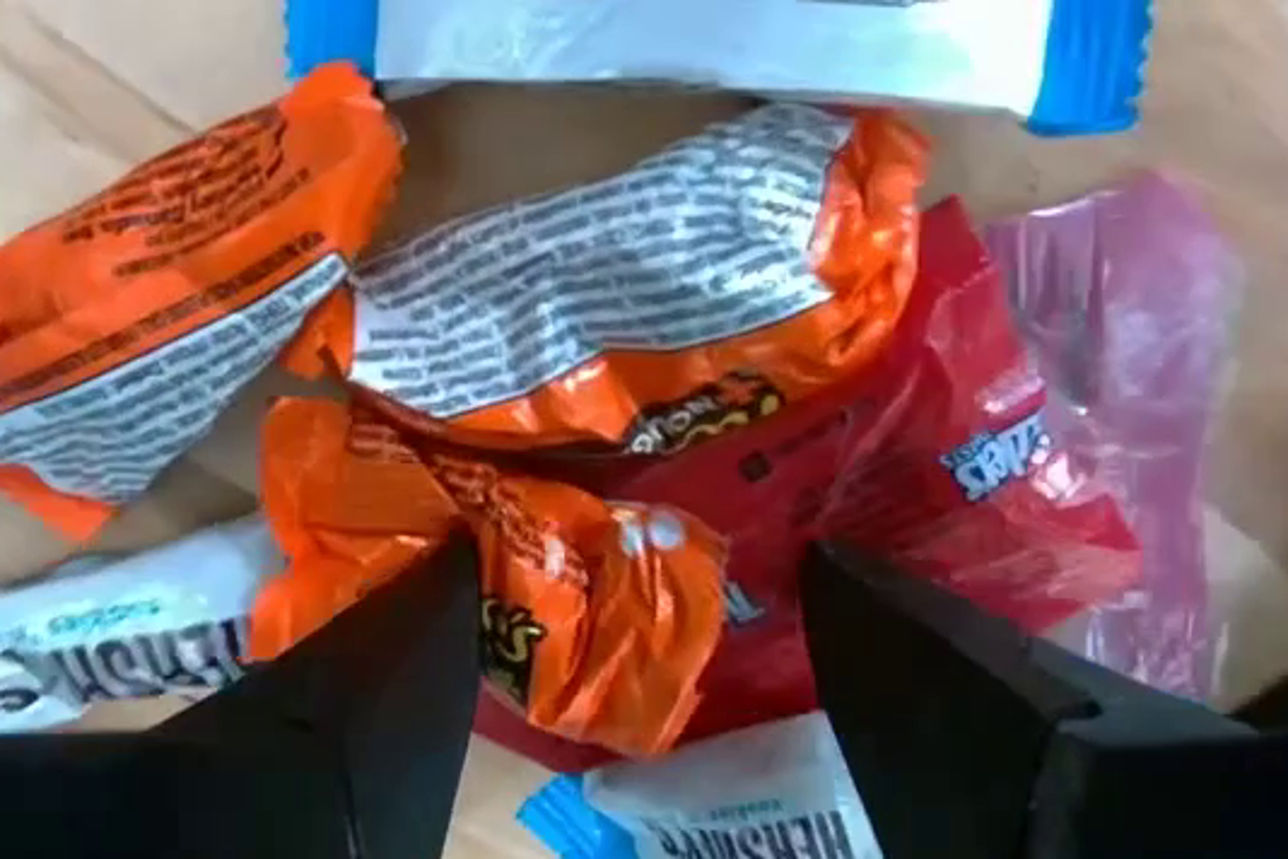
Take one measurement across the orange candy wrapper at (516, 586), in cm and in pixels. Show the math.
Real span ≈ 5.8 cm
Edge pixels: (272, 522), (717, 639)
Span in the image = √((717 - 272)² + (639 - 522)²) = 460 px
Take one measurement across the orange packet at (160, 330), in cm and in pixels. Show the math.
Real span ≈ 2.7 cm
Edge pixels: (63, 215), (223, 405)
Span in the image = √((223 - 63)² + (405 - 215)²) = 248 px
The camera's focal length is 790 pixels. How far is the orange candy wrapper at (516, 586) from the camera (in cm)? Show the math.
Distance from the camera = focal length × real span / span in the image = 790 × 5.8 / 460 = 10.0 cm
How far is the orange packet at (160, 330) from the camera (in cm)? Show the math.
Distance from the camera = focal length × real span / span in the image = 790 × 2.7 / 248 = 8.6 cm
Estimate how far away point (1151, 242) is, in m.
0.096
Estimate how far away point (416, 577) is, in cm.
8.9
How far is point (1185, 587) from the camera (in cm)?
11.5
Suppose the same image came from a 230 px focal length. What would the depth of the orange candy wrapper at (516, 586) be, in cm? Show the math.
Distance from the camera = focal length × real span / span in the image = 230 × 5.8 / 460 = 2.9 cm
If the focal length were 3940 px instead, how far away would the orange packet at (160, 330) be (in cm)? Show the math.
Distance from the camera = focal length × real span / span in the image = 3940 × 2.7 / 248 = 42.9 cm
